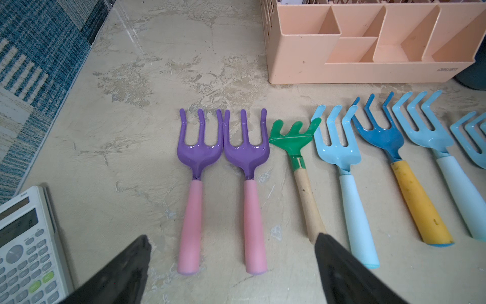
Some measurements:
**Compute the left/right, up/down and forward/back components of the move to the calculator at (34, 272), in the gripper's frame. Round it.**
left 24 cm; down 12 cm; forward 5 cm

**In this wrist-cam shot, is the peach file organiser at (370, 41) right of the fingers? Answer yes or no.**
yes

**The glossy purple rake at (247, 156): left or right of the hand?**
right

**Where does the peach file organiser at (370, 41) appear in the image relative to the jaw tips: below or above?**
above

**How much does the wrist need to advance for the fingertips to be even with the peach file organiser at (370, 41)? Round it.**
25 cm

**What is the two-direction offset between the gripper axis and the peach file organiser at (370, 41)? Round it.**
right 21 cm; up 11 cm

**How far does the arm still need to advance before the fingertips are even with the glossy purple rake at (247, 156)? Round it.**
16 cm

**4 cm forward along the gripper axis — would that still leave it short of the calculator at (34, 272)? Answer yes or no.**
yes

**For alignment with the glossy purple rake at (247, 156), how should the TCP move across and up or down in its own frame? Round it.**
right 2 cm; down 4 cm

